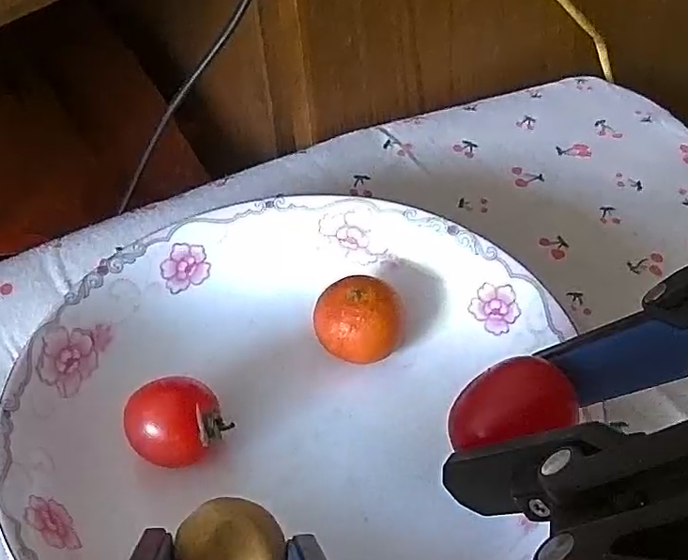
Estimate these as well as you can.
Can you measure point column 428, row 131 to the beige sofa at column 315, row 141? I can't spot any beige sofa.
Give the pixel coordinates of a white floral plate. column 77, row 448
Who's farther from the camera here, point column 406, row 278 or point column 479, row 531? Point column 406, row 278.
